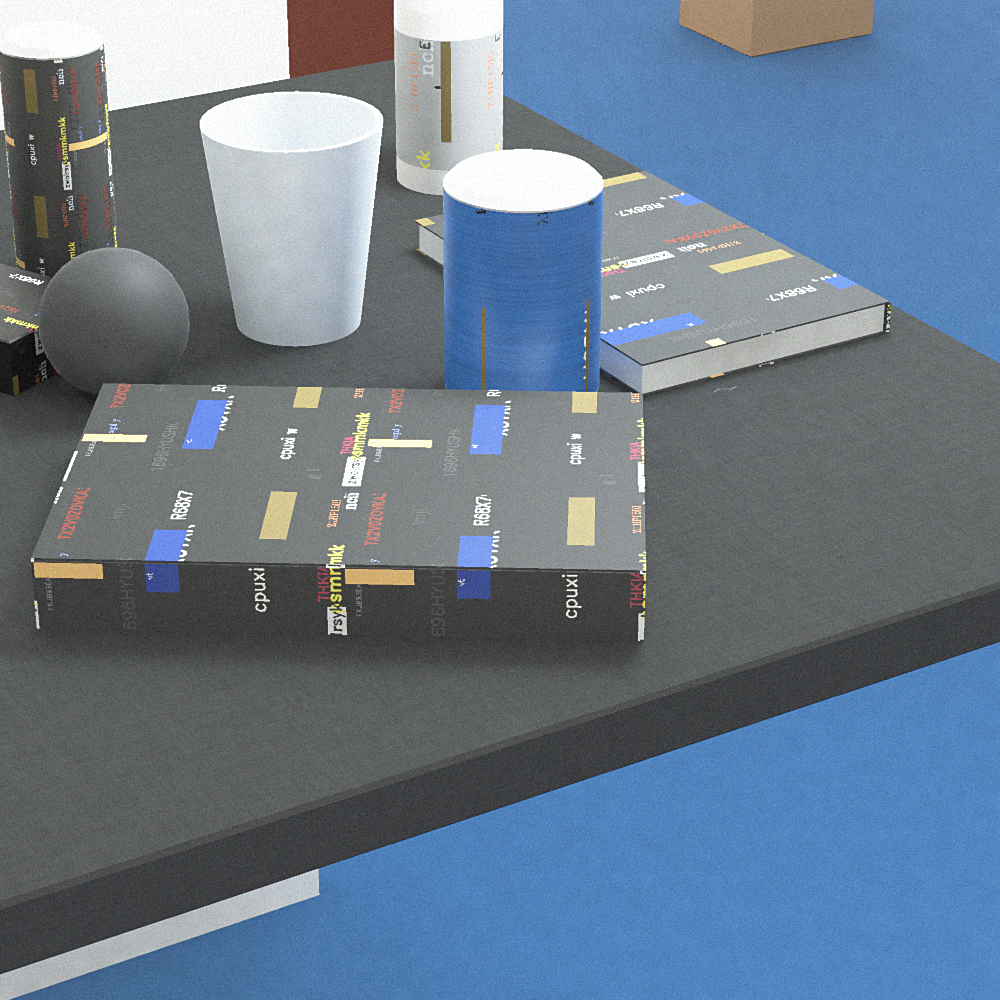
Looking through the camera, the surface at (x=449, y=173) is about one hundred twenty-three centimetres away.
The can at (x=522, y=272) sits one hundred twenty-one centimetres from the camera.
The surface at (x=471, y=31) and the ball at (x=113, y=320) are thirty-four centimetres apart.
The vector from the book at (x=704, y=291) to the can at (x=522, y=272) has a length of sixteen centimetres.
